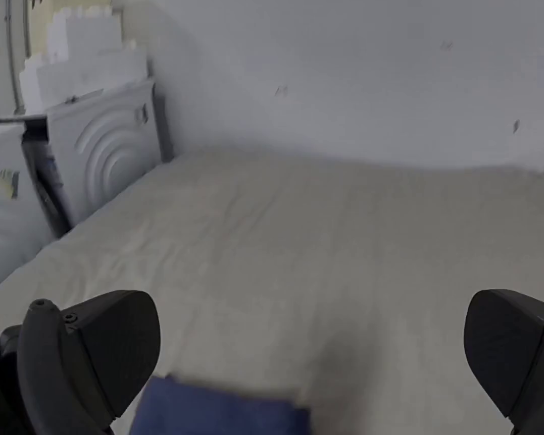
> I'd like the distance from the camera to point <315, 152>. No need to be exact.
118cm.
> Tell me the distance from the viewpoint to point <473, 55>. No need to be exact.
73cm.
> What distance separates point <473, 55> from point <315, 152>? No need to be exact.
75cm.
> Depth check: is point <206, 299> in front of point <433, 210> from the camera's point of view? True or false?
True.
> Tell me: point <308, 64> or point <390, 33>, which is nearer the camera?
Point <390, 33>.
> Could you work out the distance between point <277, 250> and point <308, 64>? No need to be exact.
74cm.
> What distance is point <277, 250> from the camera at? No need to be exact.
68cm.
